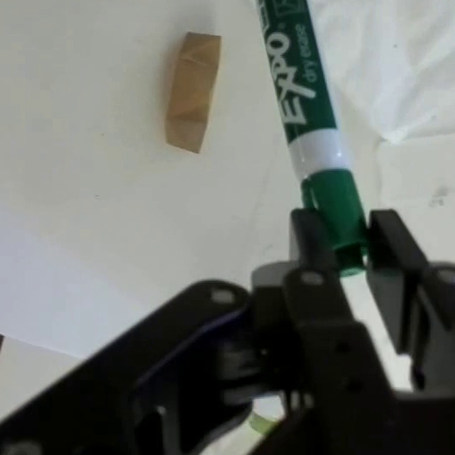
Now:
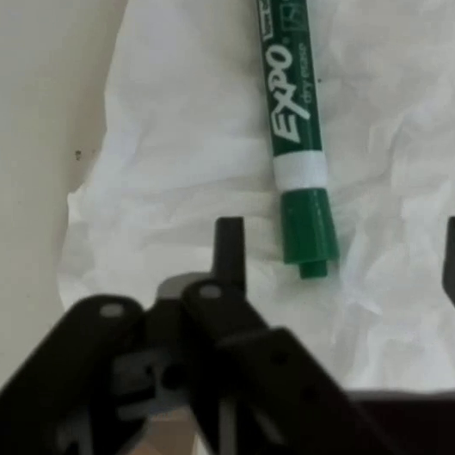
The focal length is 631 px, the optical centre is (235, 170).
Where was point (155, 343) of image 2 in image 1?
on the gripper
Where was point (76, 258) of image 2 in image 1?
out of view
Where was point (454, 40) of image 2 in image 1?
out of view
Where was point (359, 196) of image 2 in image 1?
out of view
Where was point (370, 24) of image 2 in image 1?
out of view
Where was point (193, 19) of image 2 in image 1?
out of view
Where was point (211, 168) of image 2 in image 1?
out of view
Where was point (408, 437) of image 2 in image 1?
on the gripper
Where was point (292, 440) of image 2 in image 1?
on the gripper
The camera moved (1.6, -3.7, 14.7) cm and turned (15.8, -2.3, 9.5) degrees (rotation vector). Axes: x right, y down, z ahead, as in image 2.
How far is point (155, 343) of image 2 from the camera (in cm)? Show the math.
Same point in image 1: it moves with the camera, so can't triangulate
Depth ≈ 11.6 cm
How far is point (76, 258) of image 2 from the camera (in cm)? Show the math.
Same point in image 1: out of view, so can't triangulate
Depth ≈ 20.8 cm
